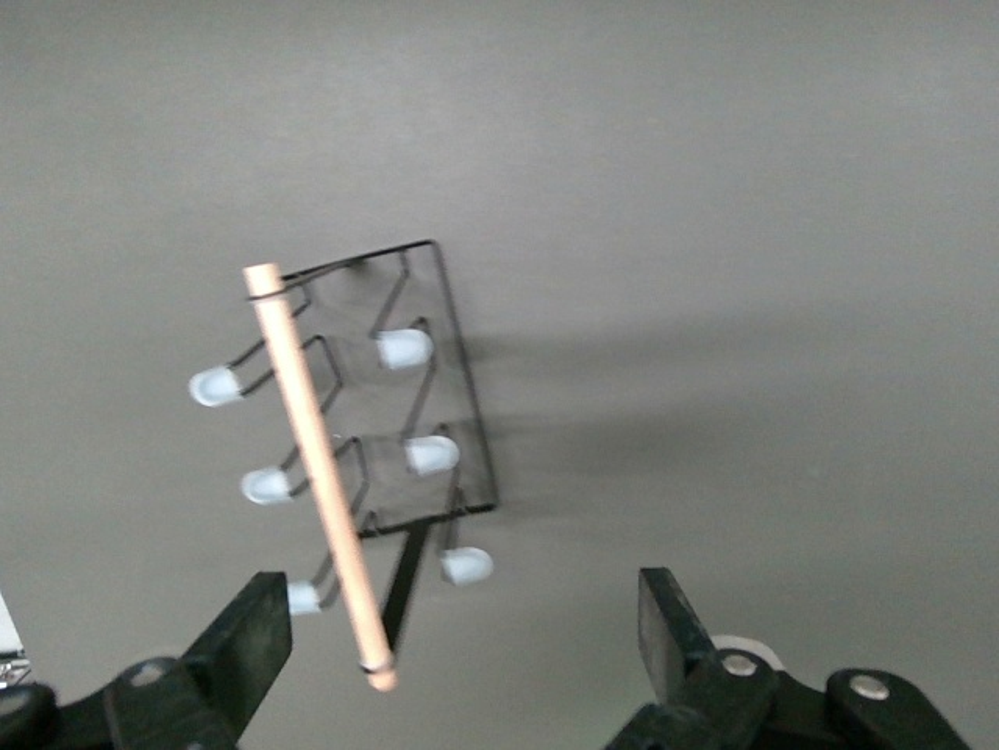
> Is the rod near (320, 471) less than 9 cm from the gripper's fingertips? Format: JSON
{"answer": false}
